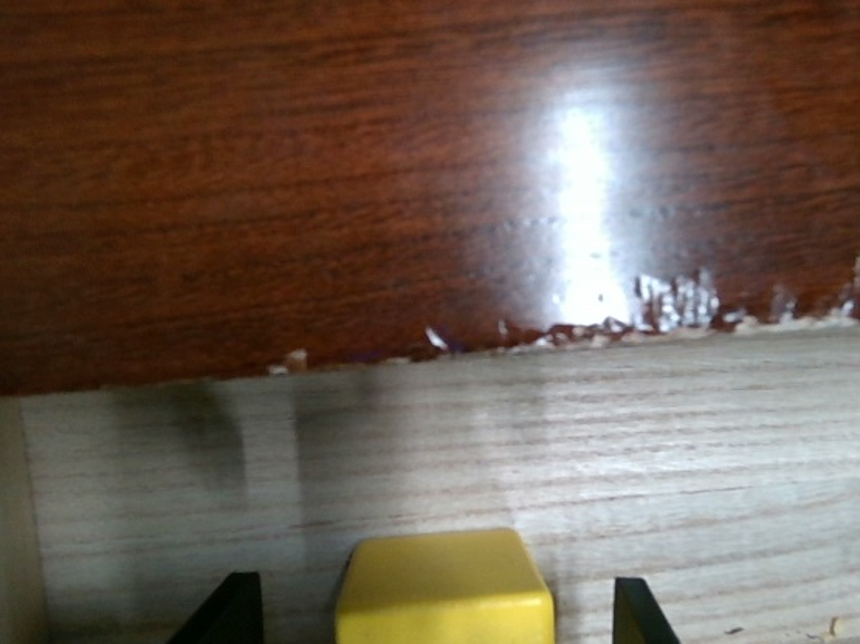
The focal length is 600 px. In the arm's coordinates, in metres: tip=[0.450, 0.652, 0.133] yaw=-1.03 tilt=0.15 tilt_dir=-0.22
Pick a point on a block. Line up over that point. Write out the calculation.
Block: at (442, 635)
Where the gripper would land: (443, 591)
Gap right in the image ≈ -0.002 m
Gap up in the image ≈ 0.001 m
Image right, in the arm's axes = (cos(yaw), sin(yaw)) = (cos(-1.03), sin(-1.03)) = (0.515, -0.857)
Image up, in the arm's axes = (-sin(yaw), cos(yaw)) = (0.857, 0.515)
Move = gap right * image right + gap up * image up = -0.002 * (0.515, -0.857) + 0.001 * (0.857, 0.515) = (0.000, 0.002) m
Goal = tip + move = (0.450, 0.652) + (0.000, 0.002) = (0.450, 0.654) m
Length of the move = sqrt(0.000^2 + 0.002^2) = 0.002 m
Lined up before moving (within 0.02 m)? 0.002 < 0.02, so yes
